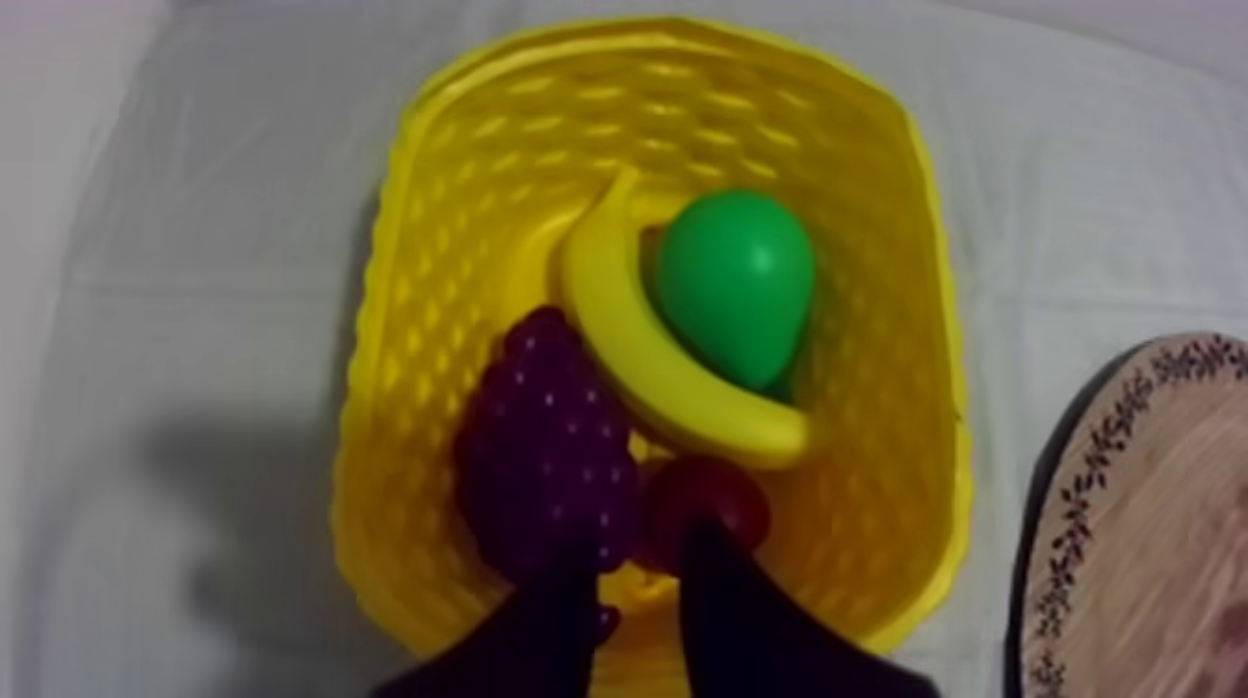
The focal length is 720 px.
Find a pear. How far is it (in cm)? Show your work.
Pixel: (734, 288)
Endpoints: (710, 368), (753, 193)
Size in pixels = √((753 - 710)² + (368 - 193)²) = 180 px
Real size ≈ 7.6 cm
Distance from the camera = focal length · real size / size in pixels = 720 · 7.6 / 180 = 30.4 cm
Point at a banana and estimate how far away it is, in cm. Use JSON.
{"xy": [641, 353], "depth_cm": 29.2}
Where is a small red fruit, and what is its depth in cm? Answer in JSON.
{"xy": [715, 496], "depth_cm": 27.0}
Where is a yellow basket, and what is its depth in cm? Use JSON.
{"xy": [485, 184], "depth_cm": 30.1}
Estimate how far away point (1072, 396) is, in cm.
33.1
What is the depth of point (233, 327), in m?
0.336
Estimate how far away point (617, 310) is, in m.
0.299
